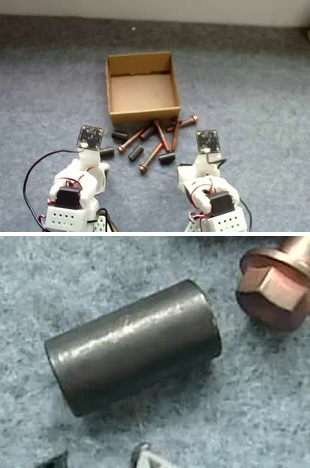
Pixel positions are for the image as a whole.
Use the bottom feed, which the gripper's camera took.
[INFO] the lone sleeve at pixel (132,345) width across (mm): 17
[INFO] longest extent of the lone sleeve at pixel (132,345) (mm): 34
[INFO] estimated depth of the lone sleeve at pixel (132,345) (mm): 125
[INFO] the flanged hex bolt at pixel (283,289) distance from viewpoint (mm): 124
